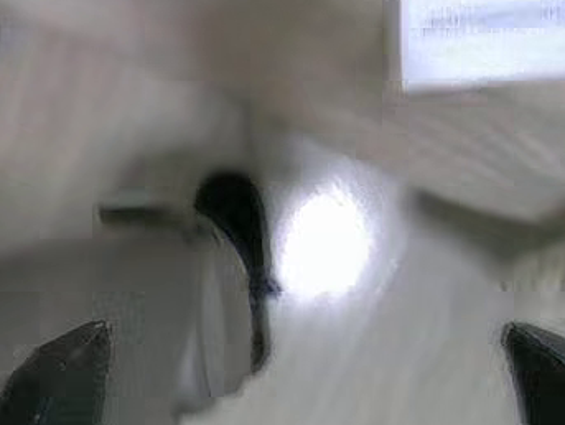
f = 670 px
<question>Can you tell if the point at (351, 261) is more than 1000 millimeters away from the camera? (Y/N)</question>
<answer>N</answer>
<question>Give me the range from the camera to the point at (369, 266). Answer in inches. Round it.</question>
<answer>It's roughly 25 inches from the lens.</answer>
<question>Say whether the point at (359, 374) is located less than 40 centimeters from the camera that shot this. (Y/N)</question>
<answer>N</answer>
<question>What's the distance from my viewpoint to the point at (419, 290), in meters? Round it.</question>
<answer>0.65 meters.</answer>
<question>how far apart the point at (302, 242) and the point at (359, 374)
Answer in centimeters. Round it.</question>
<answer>Roughly 14 centimeters in a straight line.</answer>
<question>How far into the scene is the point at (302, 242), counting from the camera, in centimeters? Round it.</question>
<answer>I'd estimate 64 centimeters.</answer>
